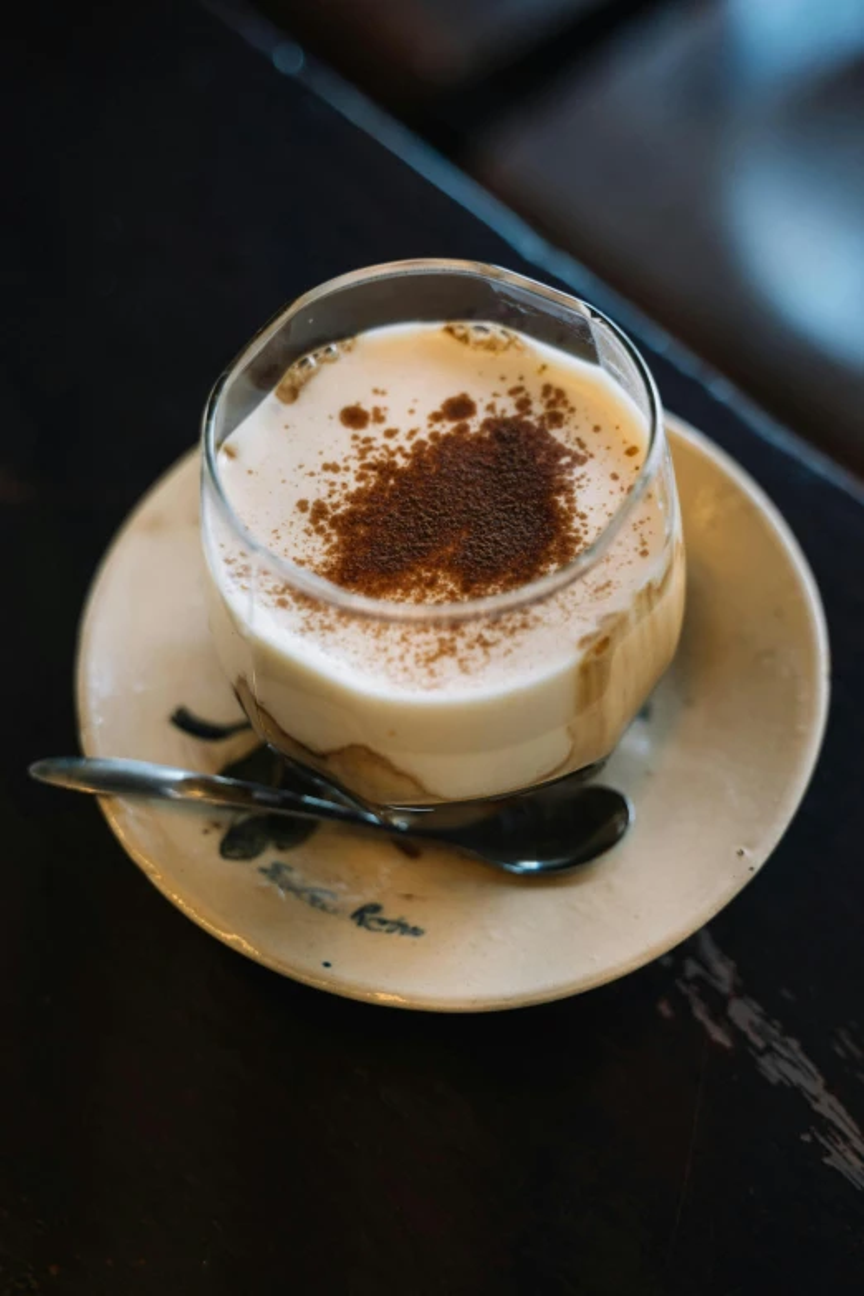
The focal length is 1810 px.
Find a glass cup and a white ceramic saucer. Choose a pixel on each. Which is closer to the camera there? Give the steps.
Glass cup: pixel (505, 638), depth ≈ 30.3 cm
White ceramic saucer: pixel (442, 897), depth ≈ 33.5 cm
Compare the depths: 30.3 < 33.5
Closer to the camera: glass cup
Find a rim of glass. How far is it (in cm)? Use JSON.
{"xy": [431, 608], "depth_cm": 29.3}
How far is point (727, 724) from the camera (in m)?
0.351
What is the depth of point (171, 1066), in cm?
33.5
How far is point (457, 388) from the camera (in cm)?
35.6
